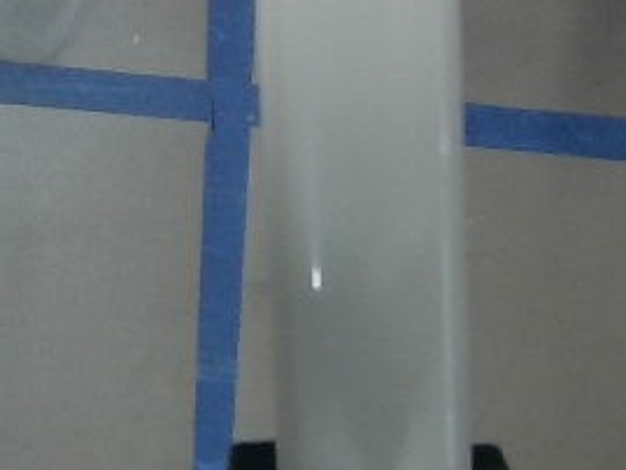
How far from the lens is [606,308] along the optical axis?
0.821 feet

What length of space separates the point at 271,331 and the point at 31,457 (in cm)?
7.7

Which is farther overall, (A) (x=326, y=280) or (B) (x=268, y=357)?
(B) (x=268, y=357)

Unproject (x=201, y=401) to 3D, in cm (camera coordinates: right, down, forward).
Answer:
(-2.8, 4.1, 27.2)

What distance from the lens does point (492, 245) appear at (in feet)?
0.80

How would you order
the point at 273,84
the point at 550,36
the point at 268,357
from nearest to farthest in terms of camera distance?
the point at 273,84
the point at 550,36
the point at 268,357

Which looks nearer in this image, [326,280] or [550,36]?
[326,280]

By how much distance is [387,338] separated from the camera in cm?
12.4

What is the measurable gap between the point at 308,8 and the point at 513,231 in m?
0.13

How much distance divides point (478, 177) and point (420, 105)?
0.12m

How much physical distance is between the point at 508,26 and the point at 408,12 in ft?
0.34

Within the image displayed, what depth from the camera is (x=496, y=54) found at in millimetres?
219

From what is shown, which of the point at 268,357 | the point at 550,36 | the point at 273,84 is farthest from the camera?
the point at 268,357

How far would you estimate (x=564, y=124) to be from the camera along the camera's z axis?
22.7 cm

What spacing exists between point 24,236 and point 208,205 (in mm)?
44

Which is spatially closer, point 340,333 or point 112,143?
point 340,333

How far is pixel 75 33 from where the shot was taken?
22.2cm

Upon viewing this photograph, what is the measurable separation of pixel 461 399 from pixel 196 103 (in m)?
0.12

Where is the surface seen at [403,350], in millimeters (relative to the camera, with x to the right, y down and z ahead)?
(10, 13, 125)

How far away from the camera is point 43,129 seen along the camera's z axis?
0.769 feet

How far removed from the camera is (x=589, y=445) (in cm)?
27.2

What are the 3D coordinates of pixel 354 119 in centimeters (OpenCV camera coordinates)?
(0.5, -1.3, 11.9)

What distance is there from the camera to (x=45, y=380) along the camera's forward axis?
0.891 feet
